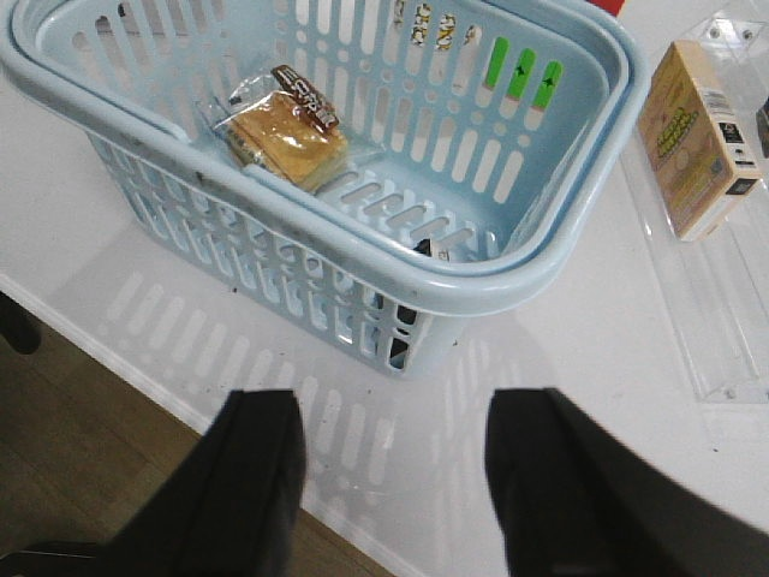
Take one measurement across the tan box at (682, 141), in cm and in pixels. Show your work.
True size ≈ 8.5 cm
Opposite edges: (649, 155), (737, 119)
Size in pixels = √((737 − 649)² + (155 − 119)²) = 95 px
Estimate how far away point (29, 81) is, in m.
0.290
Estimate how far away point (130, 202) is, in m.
0.397
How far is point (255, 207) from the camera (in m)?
0.260
